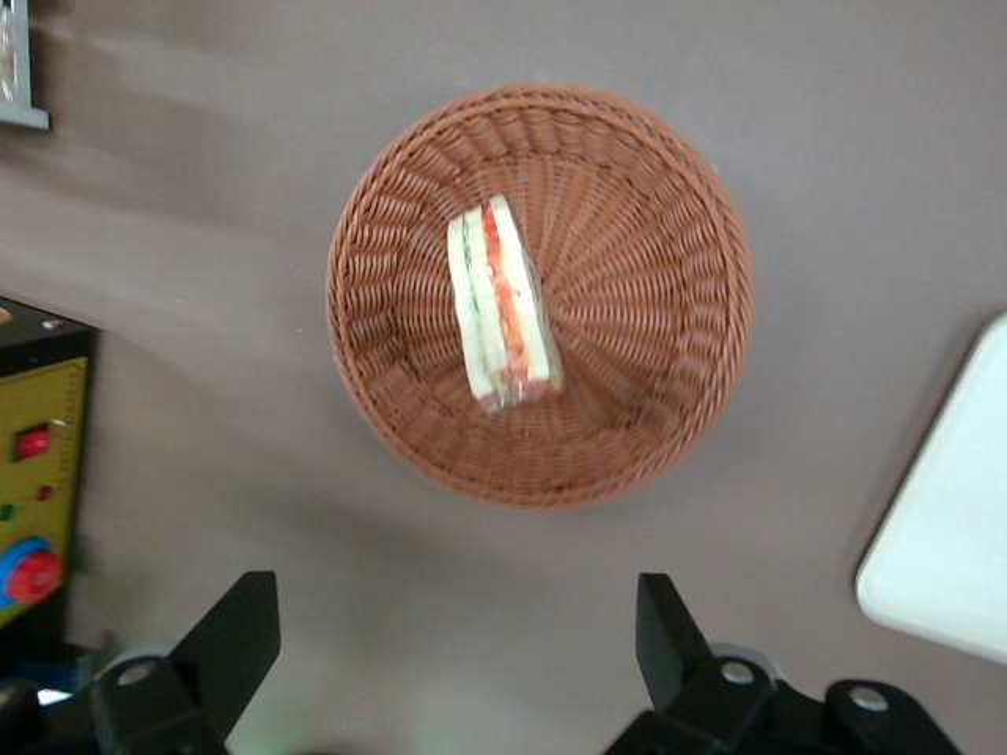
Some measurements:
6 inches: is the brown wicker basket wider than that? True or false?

true

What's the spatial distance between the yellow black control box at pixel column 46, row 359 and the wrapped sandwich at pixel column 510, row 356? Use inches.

My estimate is 15 inches.

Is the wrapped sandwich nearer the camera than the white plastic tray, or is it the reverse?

the wrapped sandwich

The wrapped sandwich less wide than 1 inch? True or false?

false

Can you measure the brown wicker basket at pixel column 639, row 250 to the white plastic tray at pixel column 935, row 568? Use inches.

They're about 14 inches apart.

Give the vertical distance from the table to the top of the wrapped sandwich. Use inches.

It reaches 5 inches.

